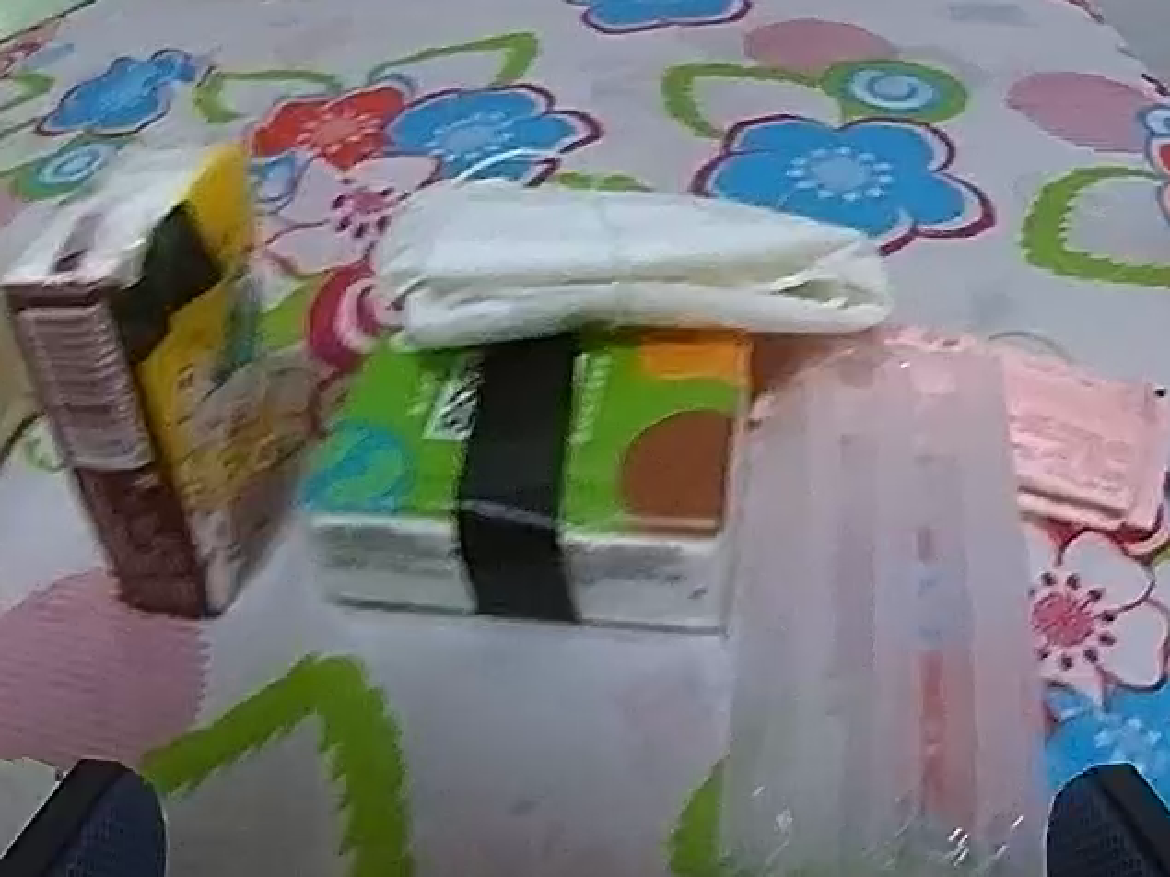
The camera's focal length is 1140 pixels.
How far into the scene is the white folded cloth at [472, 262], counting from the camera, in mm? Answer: Close to 187 mm.
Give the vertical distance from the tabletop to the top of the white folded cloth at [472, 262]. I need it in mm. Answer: Its top is 49 mm up.
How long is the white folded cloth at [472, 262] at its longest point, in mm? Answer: Maybe 88 mm.
